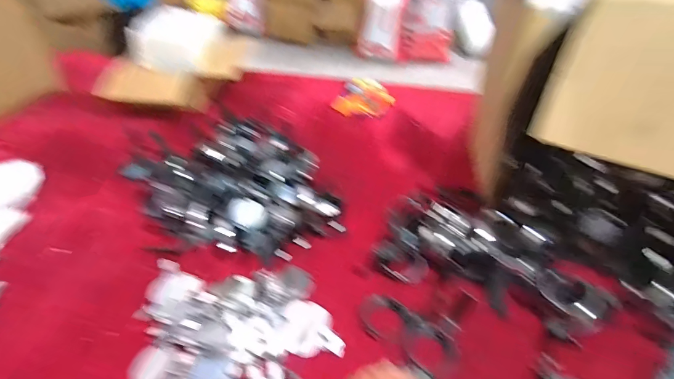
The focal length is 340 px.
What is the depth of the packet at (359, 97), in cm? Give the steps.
Opposite edges: (330, 103), (395, 103)
Physical size ≈ 22.2 cm
Size in the image = 395 - 330 = 65 px
Distance = focal length * physical size / size in the image = 340 * 22.2 / 65 = 116.1 cm
